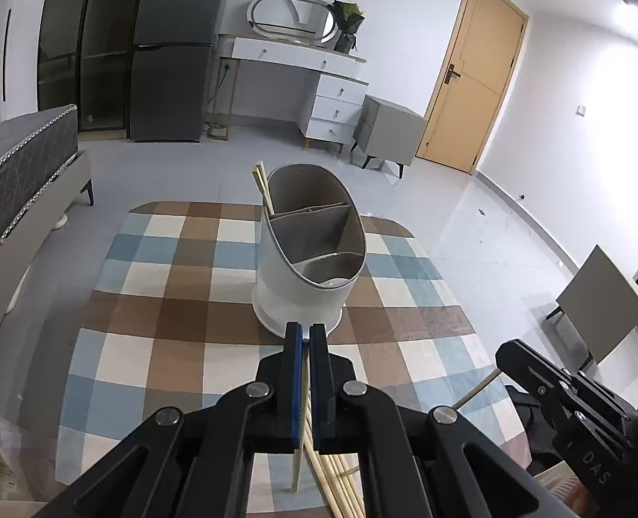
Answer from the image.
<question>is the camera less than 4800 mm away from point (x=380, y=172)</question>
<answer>Yes.</answer>
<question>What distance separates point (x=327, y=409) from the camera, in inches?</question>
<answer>Around 2.7 in.</answer>
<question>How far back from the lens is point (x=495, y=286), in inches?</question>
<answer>The depth is 48.1 in.</answer>
